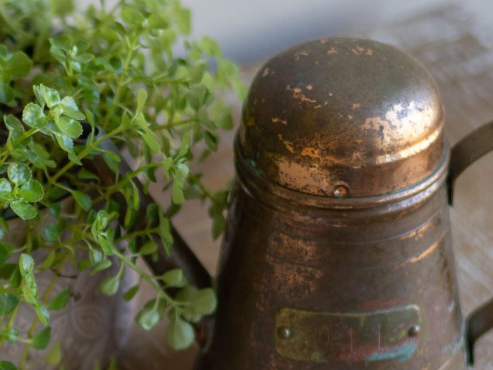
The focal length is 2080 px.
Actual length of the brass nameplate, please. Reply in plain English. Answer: My estimate is 2.0 inches.
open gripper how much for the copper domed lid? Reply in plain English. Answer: 2.6 inches, roughly.
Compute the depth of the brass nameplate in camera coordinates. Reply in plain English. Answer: Roughly 28.8 inches.
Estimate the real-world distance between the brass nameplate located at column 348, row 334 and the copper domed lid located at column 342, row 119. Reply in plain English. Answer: They're about 3.1 inches apart.
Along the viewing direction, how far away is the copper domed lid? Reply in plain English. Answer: Maybe 27.3 inches.
